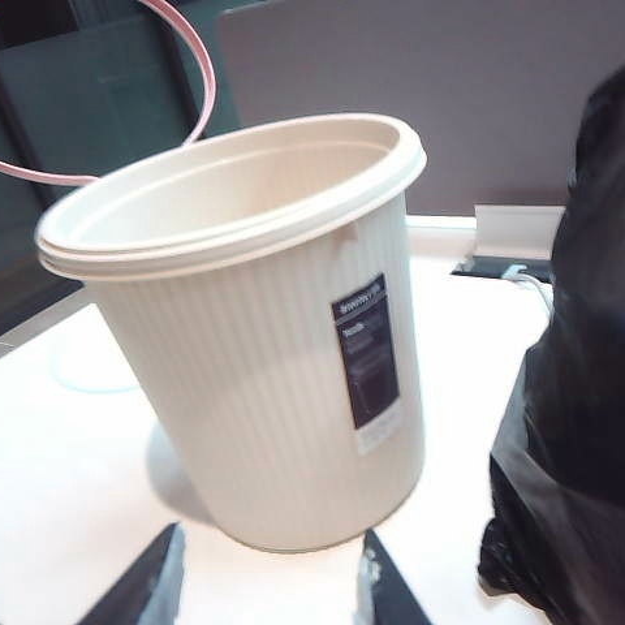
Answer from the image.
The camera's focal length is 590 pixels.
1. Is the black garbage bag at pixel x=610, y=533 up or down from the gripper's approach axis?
down
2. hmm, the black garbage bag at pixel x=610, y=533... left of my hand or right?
right
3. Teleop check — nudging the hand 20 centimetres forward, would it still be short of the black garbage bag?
no
